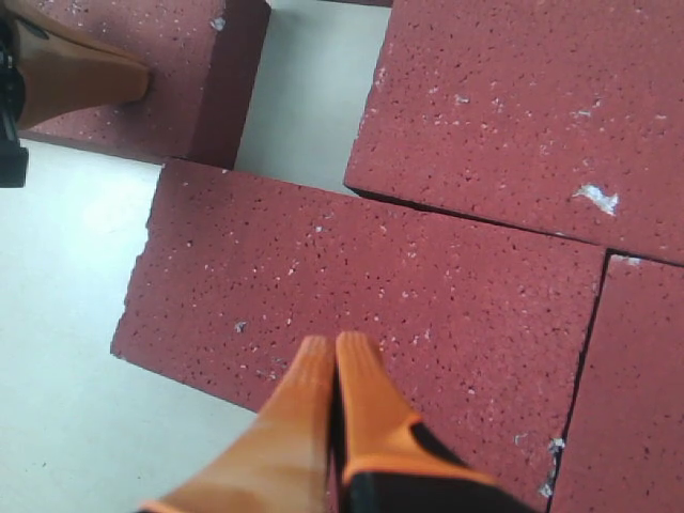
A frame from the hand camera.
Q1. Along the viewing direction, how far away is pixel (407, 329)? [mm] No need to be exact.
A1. 250 millimeters

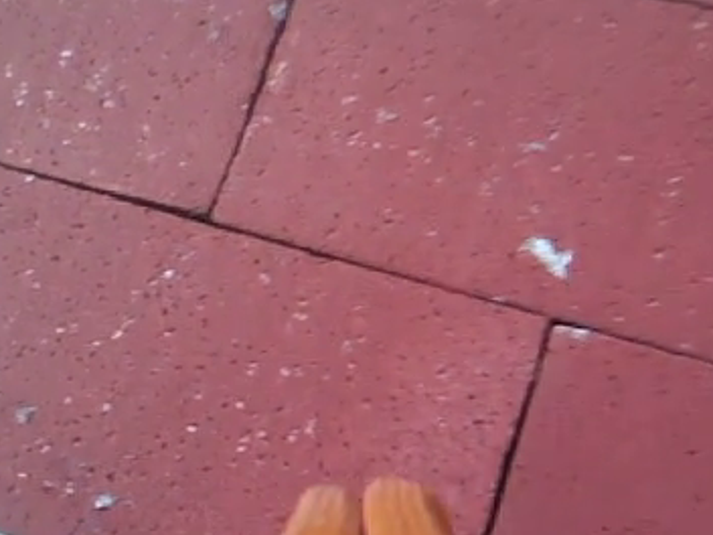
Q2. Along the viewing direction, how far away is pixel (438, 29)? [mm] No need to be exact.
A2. 362 millimeters

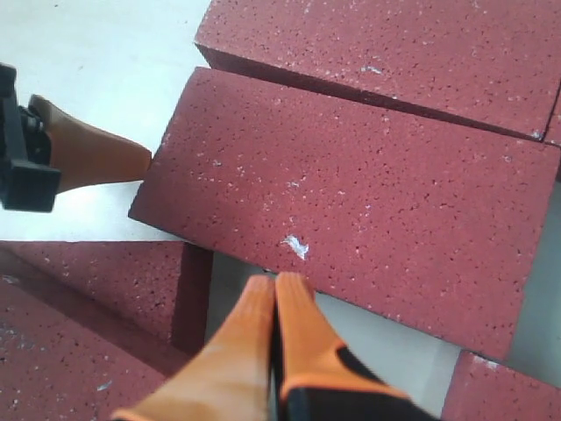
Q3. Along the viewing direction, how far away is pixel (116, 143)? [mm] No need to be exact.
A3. 271 millimeters

